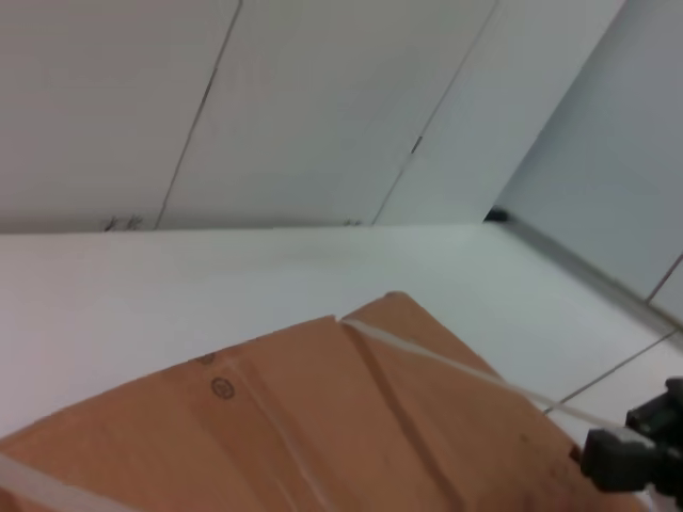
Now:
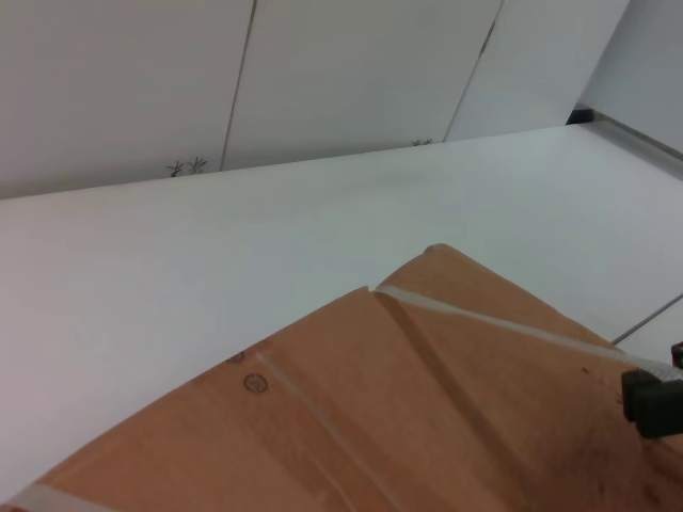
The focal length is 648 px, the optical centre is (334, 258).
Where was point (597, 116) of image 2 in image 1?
[510, 218]
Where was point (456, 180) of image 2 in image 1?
[380, 263]
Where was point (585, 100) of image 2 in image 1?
[502, 203]
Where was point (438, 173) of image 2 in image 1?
[364, 254]
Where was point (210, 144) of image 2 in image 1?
[149, 204]
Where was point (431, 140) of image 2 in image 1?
[361, 222]
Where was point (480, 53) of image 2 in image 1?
[413, 150]
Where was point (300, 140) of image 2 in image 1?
[237, 209]
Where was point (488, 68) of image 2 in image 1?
[418, 164]
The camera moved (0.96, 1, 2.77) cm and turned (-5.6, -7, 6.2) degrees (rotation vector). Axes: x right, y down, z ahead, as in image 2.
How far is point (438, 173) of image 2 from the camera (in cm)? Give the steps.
Match in image 1: (364, 254)
Lens distortion: small
Without the rotation = (364, 254) rotated by (5.6, 7, -6.2) degrees = (440, 182)
Disparity in y = 182 − 173 = 9 px, too small to triangulate
Depth ≈ 88.9 cm
